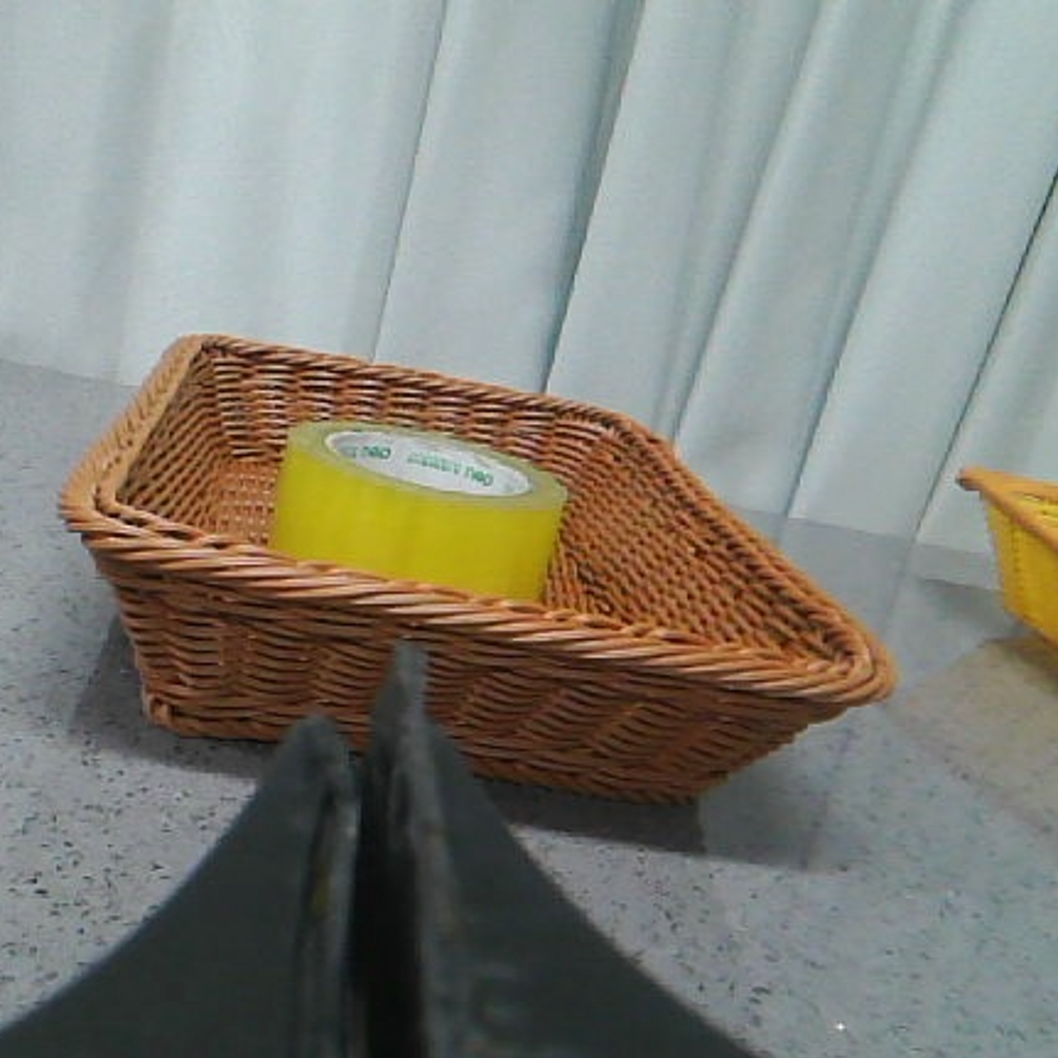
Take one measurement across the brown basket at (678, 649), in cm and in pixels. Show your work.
True size ≈ 23.9 cm
Edges: (62, 513), (868, 633)
Size in the image = √((868 − 62)² + (633 − 513)²) = 815 px
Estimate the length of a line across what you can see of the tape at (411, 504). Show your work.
True size ≈ 10.4 cm
Edges: (282, 477), (555, 535)
Size in the image = √((555 − 282)² + (535 − 477)²) = 279 px
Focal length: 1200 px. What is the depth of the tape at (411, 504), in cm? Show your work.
Depth = focal length × true size ÷ size in the image = 1200 × 10.4 ÷ 279 = 44.7 cm
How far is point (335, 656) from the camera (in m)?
0.327
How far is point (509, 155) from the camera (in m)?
0.745
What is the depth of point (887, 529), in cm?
84.5
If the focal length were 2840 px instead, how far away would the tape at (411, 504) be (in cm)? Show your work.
Depth = focal length × true size ÷ size in the image = 2840 × 10.4 ÷ 279 = 105.9 cm
